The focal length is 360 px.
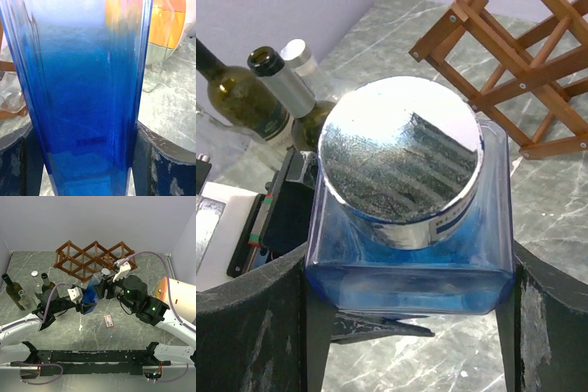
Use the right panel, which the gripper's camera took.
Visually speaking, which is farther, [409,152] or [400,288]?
[400,288]

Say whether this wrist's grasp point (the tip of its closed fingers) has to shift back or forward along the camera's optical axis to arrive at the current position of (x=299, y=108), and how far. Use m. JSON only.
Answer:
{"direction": "forward", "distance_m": 0.220}

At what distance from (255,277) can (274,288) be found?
0.42 inches

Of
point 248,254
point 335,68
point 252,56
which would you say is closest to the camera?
point 248,254

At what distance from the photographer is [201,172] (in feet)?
0.57

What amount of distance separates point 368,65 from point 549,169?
1.423 feet

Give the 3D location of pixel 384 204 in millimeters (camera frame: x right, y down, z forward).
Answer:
(-1, 2, 74)

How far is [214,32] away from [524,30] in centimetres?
55.0

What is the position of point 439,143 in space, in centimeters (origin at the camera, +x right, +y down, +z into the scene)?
(1.0, -1.1, 7.6)

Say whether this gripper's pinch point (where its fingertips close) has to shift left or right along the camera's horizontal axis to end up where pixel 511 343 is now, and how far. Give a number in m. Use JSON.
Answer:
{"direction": "right", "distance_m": 0.025}

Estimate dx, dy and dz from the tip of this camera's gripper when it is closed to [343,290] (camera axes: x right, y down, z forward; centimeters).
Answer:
(-2.6, 1.0, -4.2)

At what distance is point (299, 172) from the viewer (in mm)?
211

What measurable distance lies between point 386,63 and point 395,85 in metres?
0.68

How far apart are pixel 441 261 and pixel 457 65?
0.62 meters

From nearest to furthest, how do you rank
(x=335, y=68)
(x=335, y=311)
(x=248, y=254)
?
(x=335, y=311)
(x=248, y=254)
(x=335, y=68)

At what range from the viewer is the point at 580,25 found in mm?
396

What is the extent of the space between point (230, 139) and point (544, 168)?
0.41 meters

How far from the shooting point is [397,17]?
30.44 inches

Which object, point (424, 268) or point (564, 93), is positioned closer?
point (424, 268)

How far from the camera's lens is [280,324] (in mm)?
90

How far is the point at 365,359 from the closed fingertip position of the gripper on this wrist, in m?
0.37

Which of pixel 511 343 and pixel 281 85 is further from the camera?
pixel 281 85

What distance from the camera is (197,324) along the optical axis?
60mm

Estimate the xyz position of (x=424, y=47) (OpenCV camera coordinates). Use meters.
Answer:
(0.041, -0.186, 0.440)

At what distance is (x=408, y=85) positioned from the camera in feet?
0.27

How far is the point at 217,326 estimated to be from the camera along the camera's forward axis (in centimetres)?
6.5

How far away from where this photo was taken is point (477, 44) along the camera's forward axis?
2.139 ft
